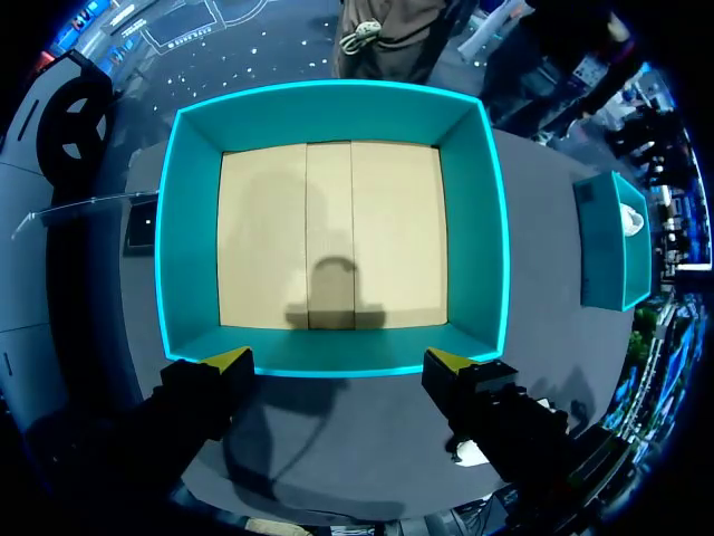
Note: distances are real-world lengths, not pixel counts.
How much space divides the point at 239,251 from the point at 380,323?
0.772ft

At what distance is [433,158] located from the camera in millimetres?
333

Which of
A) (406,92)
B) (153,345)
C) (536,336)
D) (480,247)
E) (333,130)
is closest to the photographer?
(406,92)

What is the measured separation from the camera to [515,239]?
348 mm

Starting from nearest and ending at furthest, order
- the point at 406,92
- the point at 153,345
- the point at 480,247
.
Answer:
the point at 406,92
the point at 480,247
the point at 153,345

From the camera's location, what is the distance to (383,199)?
0.332m

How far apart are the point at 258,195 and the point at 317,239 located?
0.114 meters

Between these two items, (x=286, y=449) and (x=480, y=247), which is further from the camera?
(x=286, y=449)

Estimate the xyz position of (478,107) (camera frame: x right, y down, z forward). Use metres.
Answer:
(0.151, -0.187, 0.200)

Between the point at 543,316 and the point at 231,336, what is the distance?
0.561 metres

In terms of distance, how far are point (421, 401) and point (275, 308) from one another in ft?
0.942

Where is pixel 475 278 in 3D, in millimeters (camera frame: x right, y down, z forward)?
(156, 14, 262)

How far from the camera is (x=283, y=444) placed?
1.105 ft

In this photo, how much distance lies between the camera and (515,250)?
1.141 feet

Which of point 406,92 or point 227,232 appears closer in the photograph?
point 406,92

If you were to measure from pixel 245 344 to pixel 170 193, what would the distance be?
0.660ft

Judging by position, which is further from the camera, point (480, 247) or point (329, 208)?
point (329, 208)

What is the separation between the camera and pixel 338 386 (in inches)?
13.36

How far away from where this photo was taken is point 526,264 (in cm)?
34.9

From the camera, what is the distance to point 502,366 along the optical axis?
6.8 centimetres

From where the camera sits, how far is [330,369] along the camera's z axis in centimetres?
20.4

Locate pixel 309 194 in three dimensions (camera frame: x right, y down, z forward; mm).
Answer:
(-57, -105, 328)

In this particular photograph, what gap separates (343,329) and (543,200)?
47.0 centimetres
